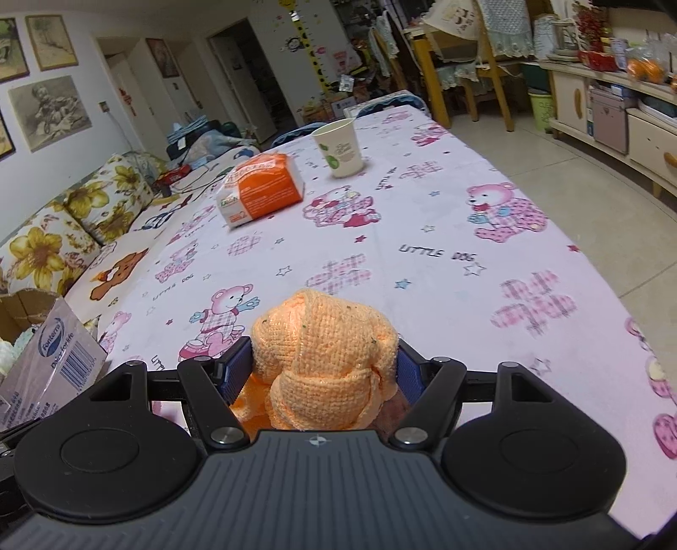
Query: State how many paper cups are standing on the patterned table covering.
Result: There is one paper cup on the table covering.
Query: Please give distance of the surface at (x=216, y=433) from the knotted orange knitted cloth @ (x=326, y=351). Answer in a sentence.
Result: I'd say 5.8 cm.
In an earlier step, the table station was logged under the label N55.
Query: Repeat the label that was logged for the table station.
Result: N55
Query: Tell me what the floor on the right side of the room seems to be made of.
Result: The floor seems to be made of smooth, light-coloured tiles.
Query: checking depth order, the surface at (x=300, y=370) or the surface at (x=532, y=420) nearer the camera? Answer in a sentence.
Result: The surface at (x=532, y=420) is nearer.
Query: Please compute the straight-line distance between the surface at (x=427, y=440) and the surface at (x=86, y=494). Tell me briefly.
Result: 6.7 cm or so.
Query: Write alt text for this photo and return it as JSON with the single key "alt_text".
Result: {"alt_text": "A black gripper holds a bundled orange cloth over a pink bear-patterned table covering in a living room."}
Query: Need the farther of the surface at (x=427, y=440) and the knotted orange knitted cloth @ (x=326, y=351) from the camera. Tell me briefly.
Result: Probably the knotted orange knitted cloth @ (x=326, y=351).
